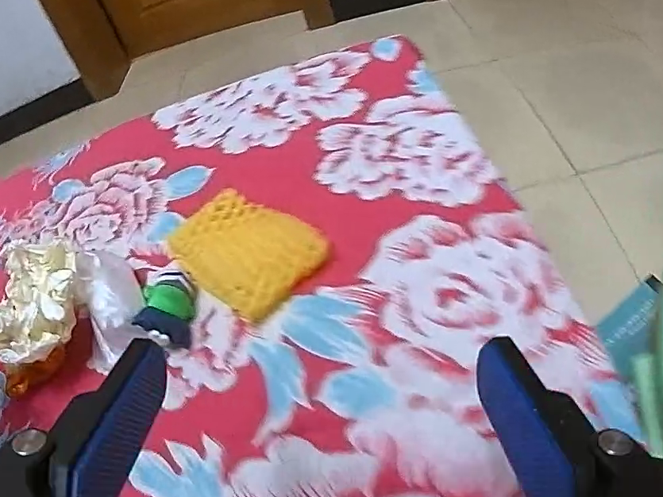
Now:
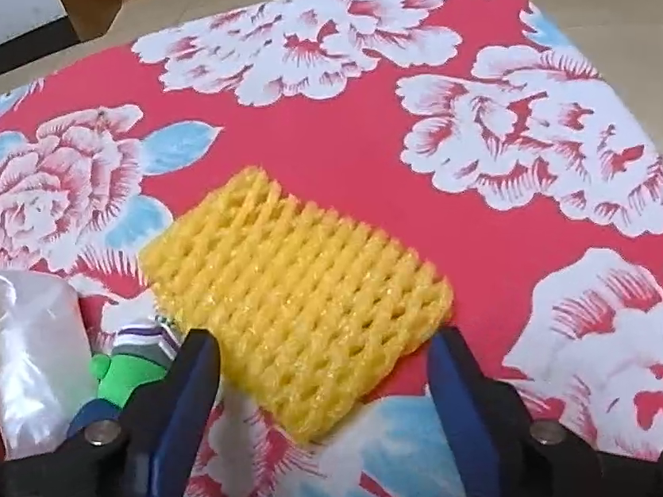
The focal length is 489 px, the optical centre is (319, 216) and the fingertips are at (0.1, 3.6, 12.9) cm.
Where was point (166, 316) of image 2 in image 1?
[183, 267]
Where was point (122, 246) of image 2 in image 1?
[157, 240]
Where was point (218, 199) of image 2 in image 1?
[210, 207]
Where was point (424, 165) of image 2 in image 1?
[327, 179]
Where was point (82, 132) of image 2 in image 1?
[124, 177]
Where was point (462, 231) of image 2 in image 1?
[344, 213]
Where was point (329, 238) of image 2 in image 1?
[268, 223]
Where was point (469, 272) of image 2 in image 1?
[345, 233]
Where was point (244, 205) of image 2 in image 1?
[224, 209]
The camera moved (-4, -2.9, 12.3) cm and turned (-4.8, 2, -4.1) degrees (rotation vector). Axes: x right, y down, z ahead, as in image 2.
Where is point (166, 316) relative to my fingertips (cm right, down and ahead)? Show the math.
Match in image 1: (183, 267)
Lens distortion: small
Without the rotation = (183, 267) rotated by (4.8, -2, 4.1) degrees = (163, 216)
Parallax in y = 216 - 316 = -100 px
Pixels from centre = 216 - 216 = 0 px
Depth = (focal length · move down - pixels from centre · move ahead) / parallax = (489 · (-2.9) - 0 · 12.3) / (-100) = (-1418.1 - 0) / (-100) = -1418.1 / (-100) = 14.2 cm
Right of the camera ≈ -4.7 cm
Down from the camera ≈ 3.1 cm
Offset = (right, down, depth) - fingertips = (-4.7, 3.1, 14.2) - (0.1, 3.6, 12.9) = (-4.8, -0.5, 1.3) cm
Would closing now pinch that exact spot? maybe
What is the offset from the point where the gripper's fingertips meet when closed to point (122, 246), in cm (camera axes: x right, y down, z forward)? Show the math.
Match in image 1: (157, 240)
Lens distortion: small
Without the rotation = (157, 240) rotated by (4.8, -2, 4.1) degrees = (138, 187)
Parallax in y = 187 - 246 = -59 px
Pixels from centre = 187 - 216 = -29 px
Depth = (focal length · move down - pixels from centre · move ahead) / parallax = (489 · (-2.9) - (-29) · 12.3) / (-59) = (-1418.1 - (-356.7)) / (-59) = -1061.4 / (-59) = 18.0 cm
Right of the camera ≈ -7.7 cm
Down from the camera ≈ 1.2 cm
Offset = (right, down, depth) - fingertips = (-7.7, 1.2, 18.0) - (0.1, 3.6, 12.9) = (-7.8, -2.4, 5.1) cm
Would closing now pinch that exact spot? no
